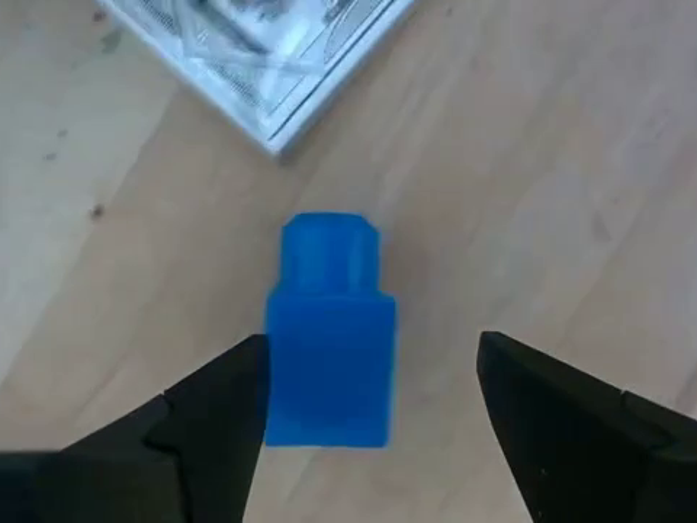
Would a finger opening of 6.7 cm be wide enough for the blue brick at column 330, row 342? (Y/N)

Y

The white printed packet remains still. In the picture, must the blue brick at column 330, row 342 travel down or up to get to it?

up

